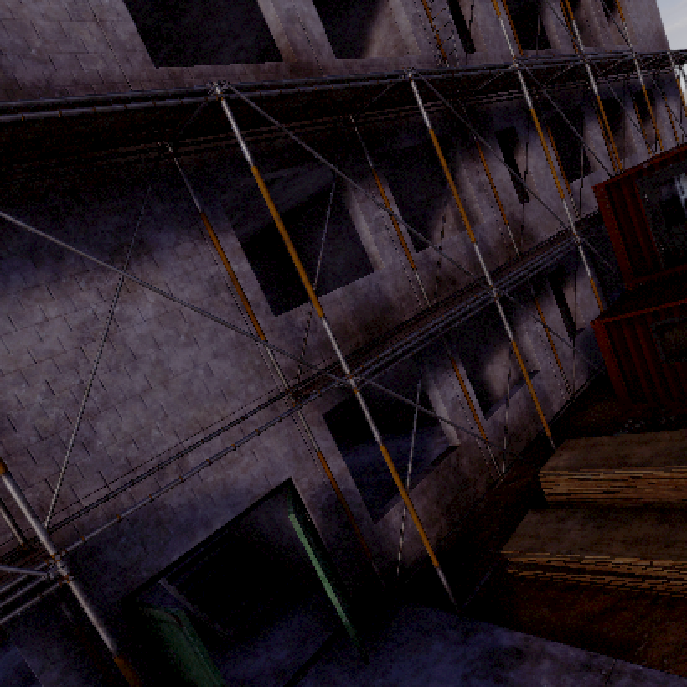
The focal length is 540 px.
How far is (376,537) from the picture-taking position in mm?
9158

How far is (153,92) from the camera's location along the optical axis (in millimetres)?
6390

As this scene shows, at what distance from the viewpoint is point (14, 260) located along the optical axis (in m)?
6.69

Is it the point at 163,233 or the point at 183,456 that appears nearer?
the point at 183,456

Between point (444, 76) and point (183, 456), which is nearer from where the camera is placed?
point (183, 456)

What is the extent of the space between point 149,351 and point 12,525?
2677 millimetres

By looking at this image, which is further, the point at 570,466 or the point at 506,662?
the point at 570,466

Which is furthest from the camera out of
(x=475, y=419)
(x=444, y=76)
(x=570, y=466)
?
(x=475, y=419)

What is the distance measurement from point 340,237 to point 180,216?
31.4 ft

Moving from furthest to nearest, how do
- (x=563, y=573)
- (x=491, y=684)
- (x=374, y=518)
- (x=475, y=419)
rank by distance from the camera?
(x=475, y=419) → (x=374, y=518) → (x=563, y=573) → (x=491, y=684)

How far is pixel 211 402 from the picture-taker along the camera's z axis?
7.83 meters

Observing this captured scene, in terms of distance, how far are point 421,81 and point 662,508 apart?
27.8 ft

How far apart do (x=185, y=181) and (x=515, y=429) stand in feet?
29.1

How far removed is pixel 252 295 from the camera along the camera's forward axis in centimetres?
869

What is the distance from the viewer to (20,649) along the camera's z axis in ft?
18.8

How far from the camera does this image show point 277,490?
322 inches

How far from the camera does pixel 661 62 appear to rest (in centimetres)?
2233

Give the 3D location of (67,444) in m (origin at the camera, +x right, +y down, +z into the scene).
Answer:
(-3.34, 1.26, 6.53)

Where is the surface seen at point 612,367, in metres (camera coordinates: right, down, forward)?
(5.99, 0.59, 11.72)

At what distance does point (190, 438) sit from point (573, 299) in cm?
1244

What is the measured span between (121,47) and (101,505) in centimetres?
640

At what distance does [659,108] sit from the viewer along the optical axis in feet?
78.6

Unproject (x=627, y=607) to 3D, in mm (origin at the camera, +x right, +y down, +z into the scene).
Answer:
(3835, 3571, 6752)
